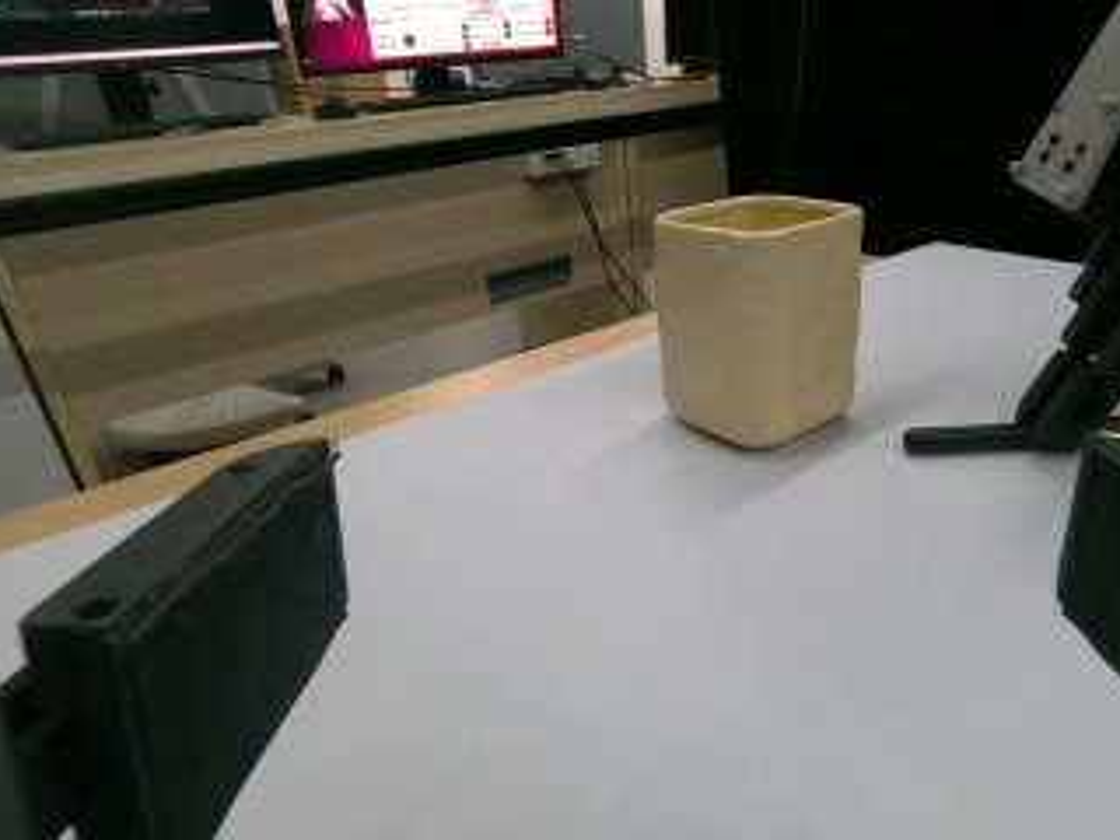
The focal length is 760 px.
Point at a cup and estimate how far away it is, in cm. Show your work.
Position in the image: (757, 316)
Endpoints: (659, 323), (859, 323)
Span in pixels = 859 − 659 = 200 px
Real span ≈ 9.8 cm
Depth = focal length × real span / span in pixels = 760 × 9.8 / 200 = 37.2 cm
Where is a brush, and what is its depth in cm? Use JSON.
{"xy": [967, 435], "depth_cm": 36.2}
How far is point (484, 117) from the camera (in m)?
1.466
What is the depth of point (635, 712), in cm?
23.6
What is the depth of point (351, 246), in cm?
142.4
